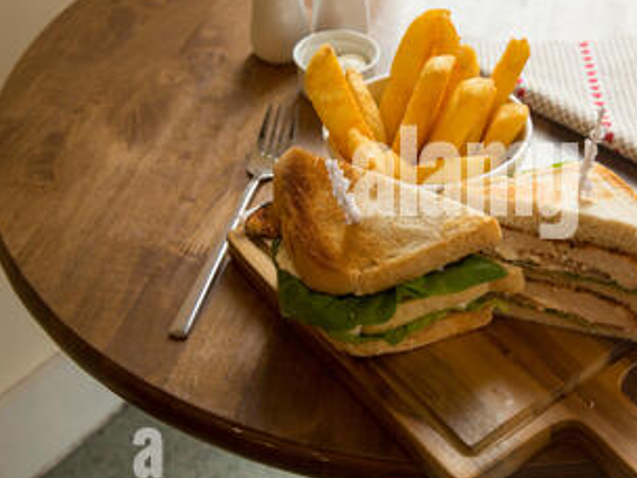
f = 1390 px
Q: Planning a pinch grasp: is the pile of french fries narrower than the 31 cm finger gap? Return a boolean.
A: true
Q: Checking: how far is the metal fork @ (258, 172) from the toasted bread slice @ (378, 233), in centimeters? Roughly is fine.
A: around 16 cm
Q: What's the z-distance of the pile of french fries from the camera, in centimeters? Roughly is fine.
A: around 90 cm
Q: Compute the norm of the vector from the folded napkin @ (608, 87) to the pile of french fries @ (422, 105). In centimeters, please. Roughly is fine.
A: around 21 cm
